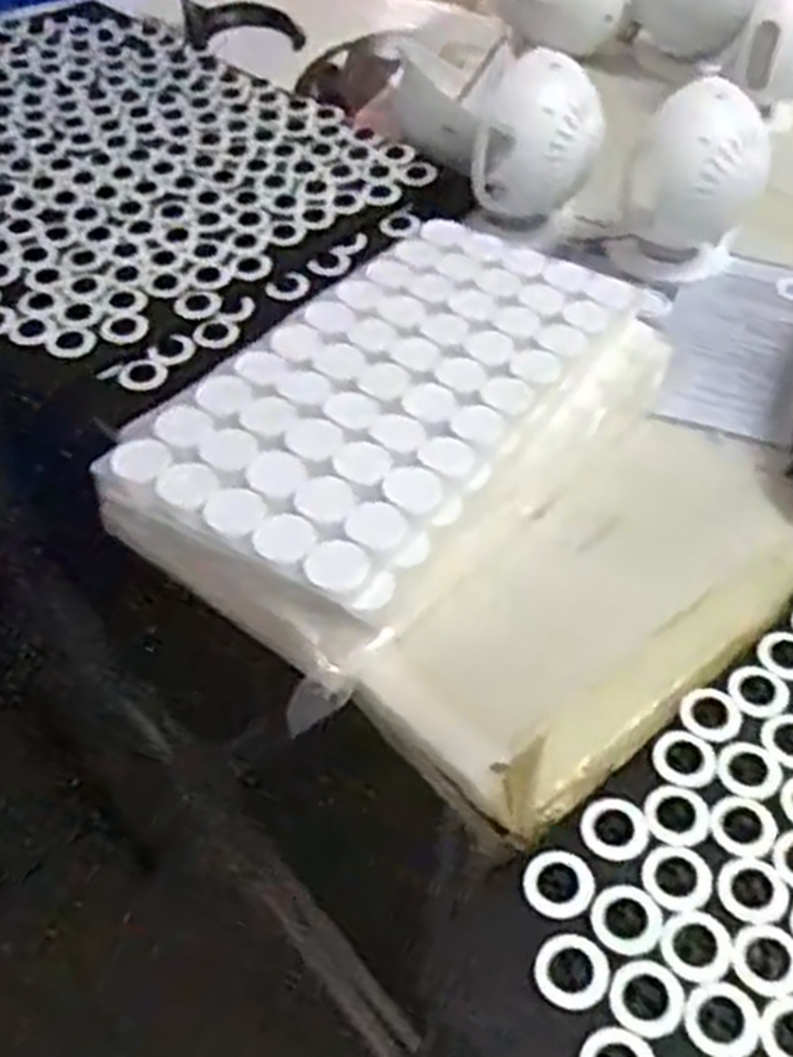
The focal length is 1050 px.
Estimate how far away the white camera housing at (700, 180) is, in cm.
75.8
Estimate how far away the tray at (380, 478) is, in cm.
59.8
